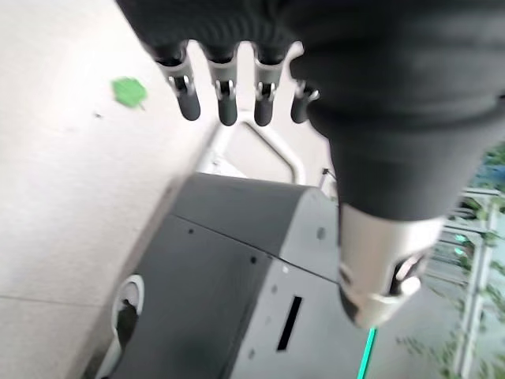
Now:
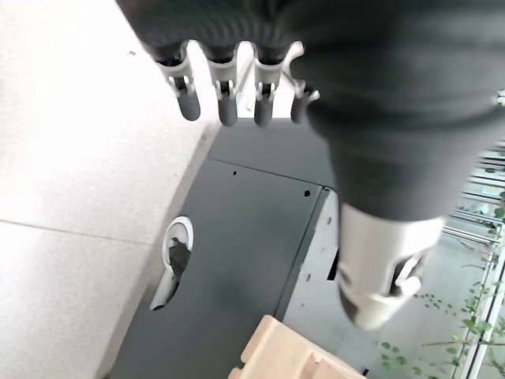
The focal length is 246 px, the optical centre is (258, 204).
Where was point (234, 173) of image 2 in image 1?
[191, 231]
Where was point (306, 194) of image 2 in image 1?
[252, 261]
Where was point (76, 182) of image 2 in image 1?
[19, 243]
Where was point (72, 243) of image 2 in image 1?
[9, 309]
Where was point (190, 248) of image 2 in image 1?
[139, 312]
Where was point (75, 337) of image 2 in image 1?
out of view
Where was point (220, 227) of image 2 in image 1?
[170, 290]
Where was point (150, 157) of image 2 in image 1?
[106, 213]
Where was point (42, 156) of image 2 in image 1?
out of view
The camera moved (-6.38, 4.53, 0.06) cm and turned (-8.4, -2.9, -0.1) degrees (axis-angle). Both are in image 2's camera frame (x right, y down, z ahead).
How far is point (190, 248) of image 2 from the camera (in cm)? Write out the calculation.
Same point in image 1: (139, 312)
Lens distortion: small
Corrected for the turn = (139, 312) rotated by (8.4, 2.9, 0.1) degrees = (159, 269)
Parallax in x = 159 − 190 = -31 px
Pixels from centre = 159 − 258 = -99 px
Depth = (focal length × move right − pixels from centre × move ahead) / parallax = (246 × (-6.38) − (-99) × 0.06) / (-31) = (-1569.48 − (-5.94)) / (-31) = -1563.54 / (-31) = 50.4 cm
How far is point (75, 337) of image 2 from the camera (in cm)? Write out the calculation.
Same point in image 1: out of view, so can't triangulate
Depth ≈ 50.7 cm
